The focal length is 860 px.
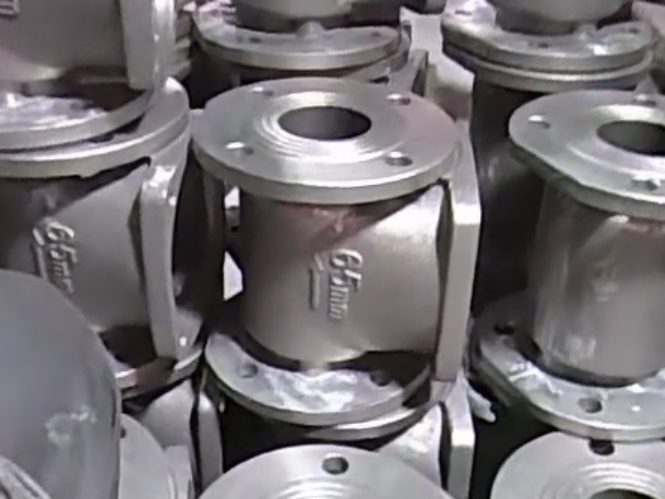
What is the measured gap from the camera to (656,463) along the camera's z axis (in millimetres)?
598

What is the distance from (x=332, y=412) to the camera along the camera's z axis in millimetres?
614

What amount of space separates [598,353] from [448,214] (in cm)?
16.9

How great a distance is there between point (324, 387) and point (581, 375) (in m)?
0.188

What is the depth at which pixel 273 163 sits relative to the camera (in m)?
0.537

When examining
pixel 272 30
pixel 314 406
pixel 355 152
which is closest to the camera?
pixel 355 152

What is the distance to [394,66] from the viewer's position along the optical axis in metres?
0.707

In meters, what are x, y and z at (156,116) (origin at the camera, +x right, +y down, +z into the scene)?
(-0.120, -0.090, 0.587)

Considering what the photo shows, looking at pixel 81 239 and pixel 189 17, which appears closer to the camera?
pixel 81 239

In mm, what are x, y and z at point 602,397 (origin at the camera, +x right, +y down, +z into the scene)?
(199, 109, 634)

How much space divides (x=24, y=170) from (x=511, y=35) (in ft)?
1.279

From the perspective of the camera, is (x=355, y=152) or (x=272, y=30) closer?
(x=355, y=152)

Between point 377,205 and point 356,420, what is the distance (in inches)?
6.46

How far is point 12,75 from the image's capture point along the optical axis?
543 mm

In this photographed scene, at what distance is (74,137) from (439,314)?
0.863 ft

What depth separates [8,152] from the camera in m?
0.532

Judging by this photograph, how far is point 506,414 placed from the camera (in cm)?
86.1

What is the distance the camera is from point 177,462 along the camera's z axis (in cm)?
60.5

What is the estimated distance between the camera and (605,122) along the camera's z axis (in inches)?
23.40

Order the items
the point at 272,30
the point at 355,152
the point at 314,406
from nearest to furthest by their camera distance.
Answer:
the point at 355,152, the point at 314,406, the point at 272,30

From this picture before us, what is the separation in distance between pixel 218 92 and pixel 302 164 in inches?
5.27

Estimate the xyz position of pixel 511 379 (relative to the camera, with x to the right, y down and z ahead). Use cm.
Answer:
(13.5, 9.8, 65.1)

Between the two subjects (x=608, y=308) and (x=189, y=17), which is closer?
(x=608, y=308)
